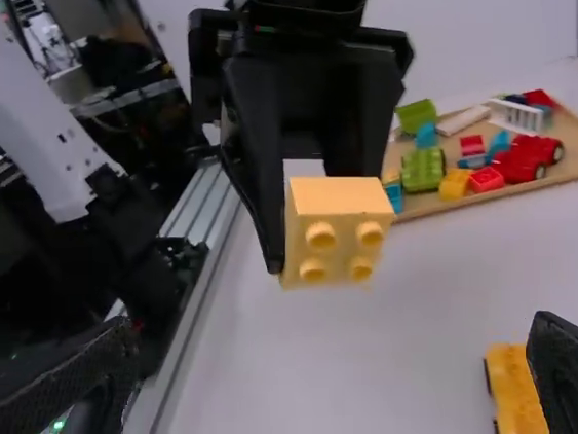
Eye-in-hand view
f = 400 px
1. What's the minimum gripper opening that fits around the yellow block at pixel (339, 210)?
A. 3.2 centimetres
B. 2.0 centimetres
A. 3.2 centimetres
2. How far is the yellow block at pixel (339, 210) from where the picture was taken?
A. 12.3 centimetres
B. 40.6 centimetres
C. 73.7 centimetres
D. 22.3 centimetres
A. 12.3 centimetres
